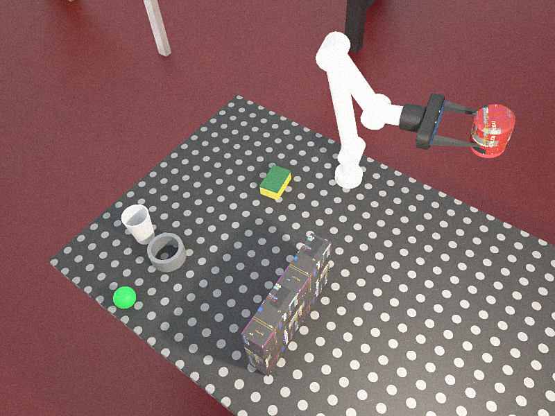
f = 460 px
How far from the camera would you say the jar at (492,130) is?
A) 167 centimeters B) 423 centimeters C) 105 centimeters D) 266 centimeters
C) 105 centimeters
Estimate depth: the sponge at (275,182).
A) 225 centimeters B) 590 centimeters C) 365 centimeters D) 139 centimeters
D) 139 centimeters
Not the pixel distance, the real one: how far is point (113,190) from the jar at (492,130)?
A) 346 centimeters B) 199 centimeters C) 114 centimeters
B) 199 centimeters
Which lies at the greater depth: the cup at (135,218) or point (113,190)?
A) point (113,190) B) the cup at (135,218)
A) point (113,190)
Point (453,165) is how far from the camera?
A) 74 centimeters B) 248 centimeters C) 166 centimeters D) 110 centimeters
B) 248 centimeters
Does point (241,304) lie beyond 200 centimeters of the camera?
A) No B) Yes
A) No
the depth at point (401,361)?
A) 111 centimeters B) 53 centimeters C) 12 centimeters D) 25 centimeters
A) 111 centimeters
Work out how far point (472,261) is from the camera's viewpoint.
A) 68 centimeters B) 125 centimeters C) 233 centimeters D) 36 centimeters
B) 125 centimeters
